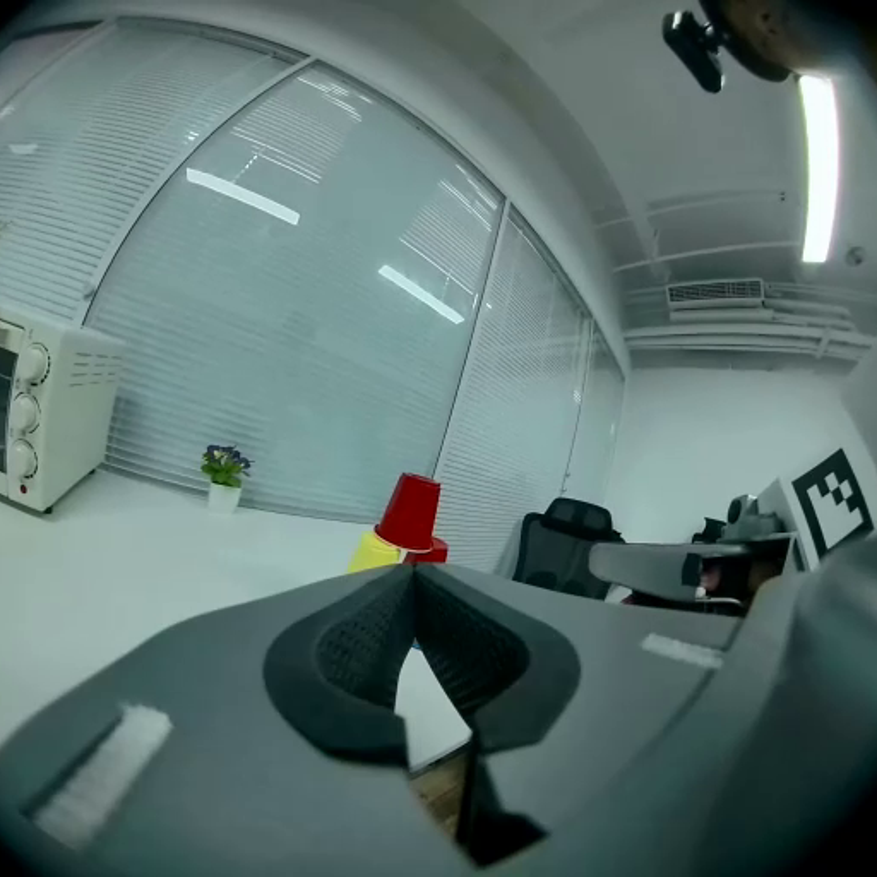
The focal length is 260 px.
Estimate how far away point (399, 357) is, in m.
0.789
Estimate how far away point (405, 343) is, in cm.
79.3
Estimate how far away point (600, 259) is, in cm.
169.6
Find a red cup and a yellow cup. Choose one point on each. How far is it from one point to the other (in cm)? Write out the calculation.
Red cup: at (406, 525), depth ≈ 27.9 cm
Yellow cup: at (375, 552), depth ≈ 25.5 cm
Offset across the image ≈ 3.9 cm
Depth offset = 27.9 − 25.5 = 2.4 cm
Total distance = √(offset across the image² + depth offset²) = √(3.9² + 2.4²) = 4.6 cm
